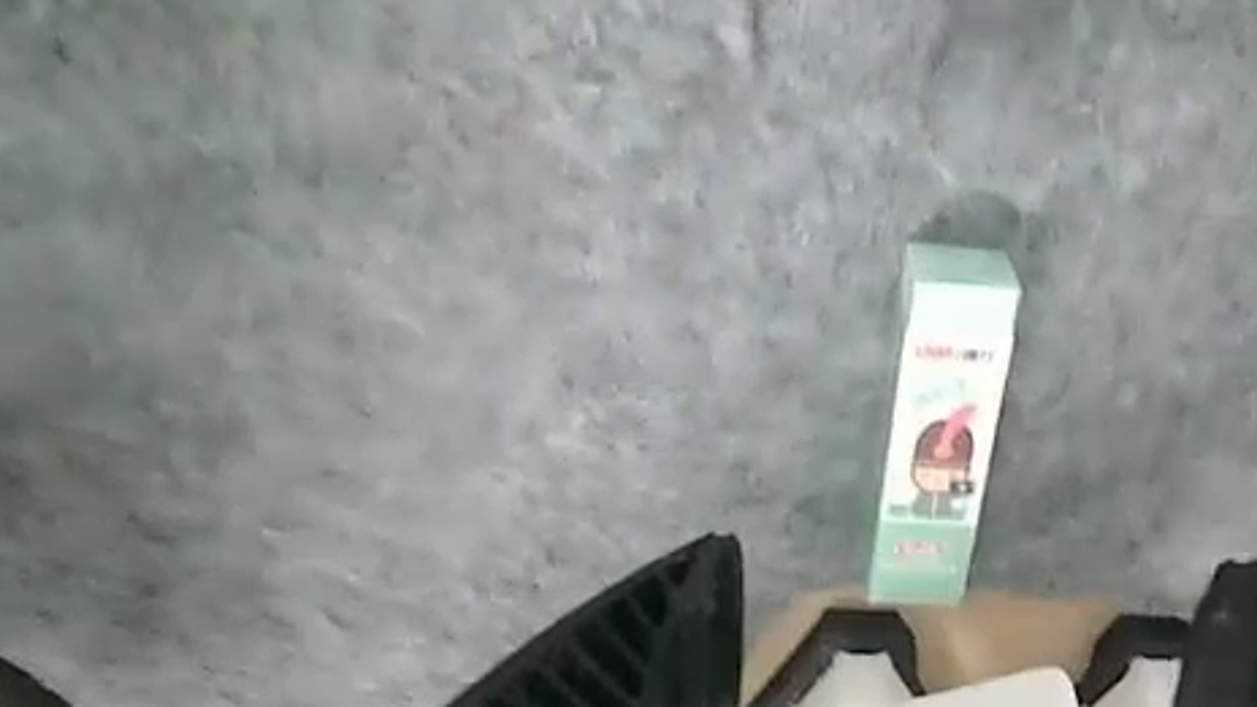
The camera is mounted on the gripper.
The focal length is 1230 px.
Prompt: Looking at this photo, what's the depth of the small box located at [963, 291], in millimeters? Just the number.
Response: 181

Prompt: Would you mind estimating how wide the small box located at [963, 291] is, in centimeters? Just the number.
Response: 1.6

